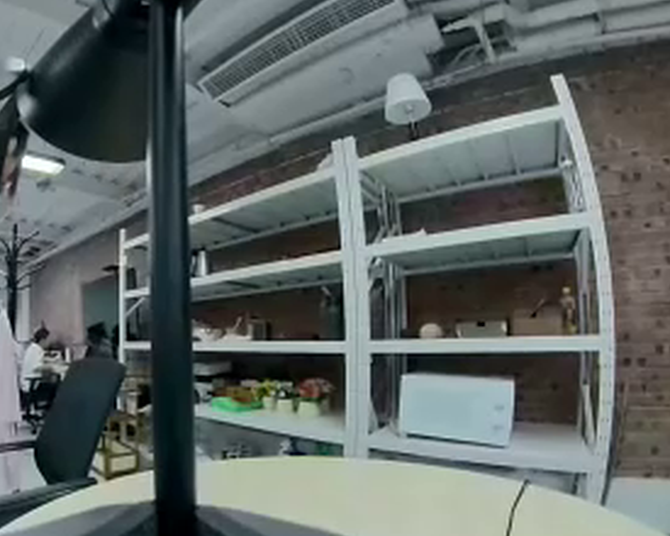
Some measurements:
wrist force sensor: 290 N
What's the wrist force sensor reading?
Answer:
290 N
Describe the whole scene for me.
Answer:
It's an indoor office-like space with white metal shelving against a brick wall, holding a white microwave-like box, some potted flowers and assorted small items. A pale rounded tabletop is in the foreground with a dark vertical pole in front of it, and a black office chair is at the left. A person is sitting in the background on the far left, and pipes and a vent run along the ceiling.
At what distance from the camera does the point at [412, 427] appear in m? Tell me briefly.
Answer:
1.47 m or so.
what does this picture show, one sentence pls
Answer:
A wide-angle view over a pale table toward white shelving units against a brick wall, with a dark pole crossing the left side of the view.
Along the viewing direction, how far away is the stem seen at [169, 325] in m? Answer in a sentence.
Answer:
Its depth is about 0.10 m.
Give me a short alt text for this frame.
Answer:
White shelves along an office brick wall
